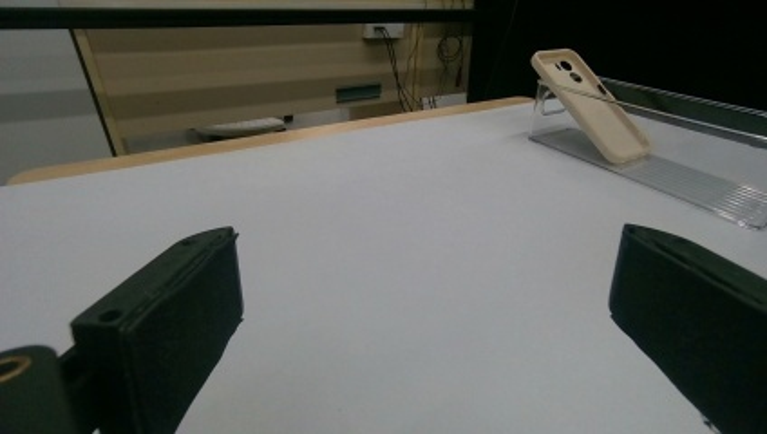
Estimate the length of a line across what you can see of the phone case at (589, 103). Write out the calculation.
True size ≈ 17.2 cm
Endpoints: (546, 51), (635, 158)
Size in pixels = √((635 − 546)² + (158 − 51)²) = 139 px
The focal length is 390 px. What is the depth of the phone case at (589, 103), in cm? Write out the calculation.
Distance = focal length × true size / size in pixels = 390 × 17.2 / 139 = 48.3 cm
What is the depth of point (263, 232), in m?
0.300
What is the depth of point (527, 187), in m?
0.383
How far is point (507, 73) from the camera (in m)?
1.525
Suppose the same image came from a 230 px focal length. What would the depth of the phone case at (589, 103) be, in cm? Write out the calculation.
Distance = focal length × true size / size in pixels = 230 × 17.2 / 139 = 28.5 cm
